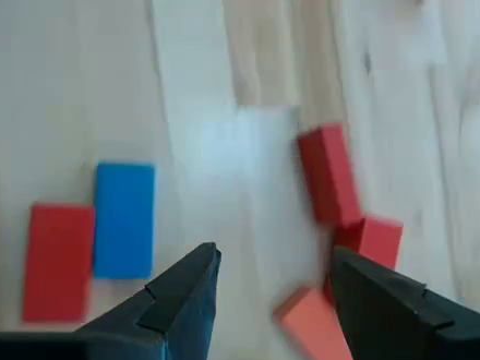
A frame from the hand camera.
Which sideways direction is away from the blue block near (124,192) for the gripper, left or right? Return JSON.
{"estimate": "right"}

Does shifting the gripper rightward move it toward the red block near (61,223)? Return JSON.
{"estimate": false}

